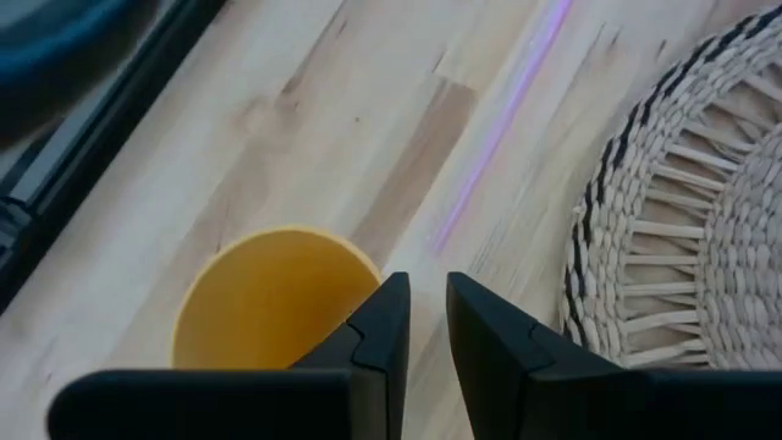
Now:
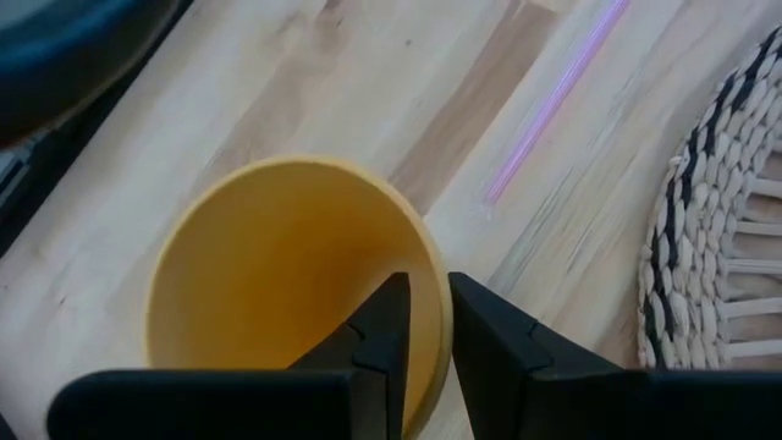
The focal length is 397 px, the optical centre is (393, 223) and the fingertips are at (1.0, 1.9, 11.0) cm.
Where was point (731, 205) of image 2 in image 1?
[620, 243]
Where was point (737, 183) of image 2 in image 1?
[623, 225]
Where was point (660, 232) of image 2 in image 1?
[571, 269]
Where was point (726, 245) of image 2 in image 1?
[620, 275]
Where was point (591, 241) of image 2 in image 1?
[519, 280]
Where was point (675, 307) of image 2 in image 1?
[587, 329]
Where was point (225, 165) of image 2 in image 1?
[202, 236]
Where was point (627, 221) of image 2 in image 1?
[545, 263]
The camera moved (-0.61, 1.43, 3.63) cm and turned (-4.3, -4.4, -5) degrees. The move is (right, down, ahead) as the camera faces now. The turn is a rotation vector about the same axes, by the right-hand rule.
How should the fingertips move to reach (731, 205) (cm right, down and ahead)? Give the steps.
Same point in image 1: (620, 243)
Lens distortion: small
Without the rotation = (620, 243) rotated by (4.3, 4.4, 5) degrees = (660, 235)
Shift in x = 660 - 731 = -71 px
Pixels from centre = 660 - 393 = 267 px
Depth = (focal length × move right - pixels from centre × move ahead) / shift = (397 × (-0.61) - 267 × 3.63) / (-71) = (-242.17 - 969.21) / (-71) = -1211.38 / (-71) = 17.1 cm
Right of the camera ≈ 14.8 cm
Down from the camera ≈ -0.8 cm
Offset = (right, down, depth) - fingertips = (14.8, -0.8, 17.1) - (1.0, 1.9, 11.0) = (13.8, -2.7, 6.1) cm
Between the fingers? no
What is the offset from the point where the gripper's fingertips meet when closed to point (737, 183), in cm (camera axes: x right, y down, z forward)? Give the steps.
Same point in image 1: (623, 225)
Lens distortion: small
Without the rotation = (623, 225) rotated by (4.3, 4.4, 5) degrees = (666, 217)
Shift in x = 666 - 737 = -71 px
Pixels from centre = 666 - 393 = 273 px
Depth = (focal length × move right - pixels from centre × move ahead) / shift = (397 × (-0.61) - 273 × 3.63) / (-71) = (-242.17 - 990.99) / (-71) = -1233.16 / (-71) = 17.4 cm
Right of the camera ≈ 15.3 cm
Down from the camera ≈ -1.8 cm
Offset = (right, down, depth) - fingertips = (15.3, -1.8, 17.4) - (1.0, 1.9, 11.0) = (14.3, -3.7, 6.4) cm
Between the fingers? no
